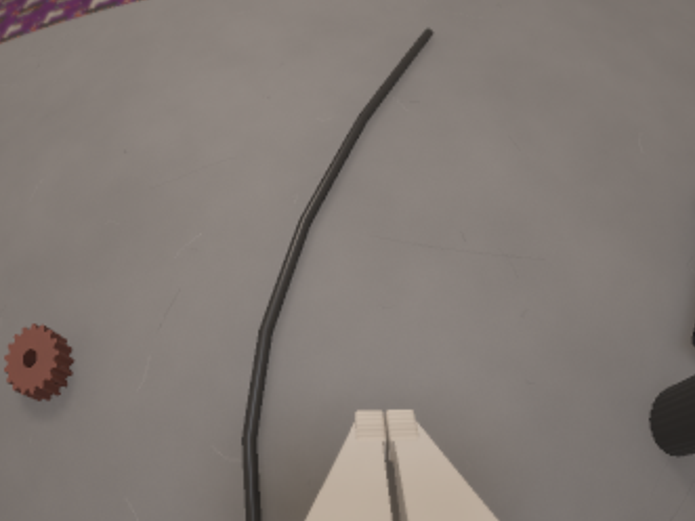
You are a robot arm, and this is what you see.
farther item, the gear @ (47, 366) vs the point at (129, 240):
The point at (129, 240).
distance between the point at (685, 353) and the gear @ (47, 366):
21.8 cm.
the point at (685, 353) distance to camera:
13.6 cm.
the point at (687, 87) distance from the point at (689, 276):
11.8 cm.
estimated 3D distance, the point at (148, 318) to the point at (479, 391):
11.1 cm.
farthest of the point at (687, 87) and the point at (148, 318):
The point at (687, 87).
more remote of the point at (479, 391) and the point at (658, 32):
The point at (658, 32).
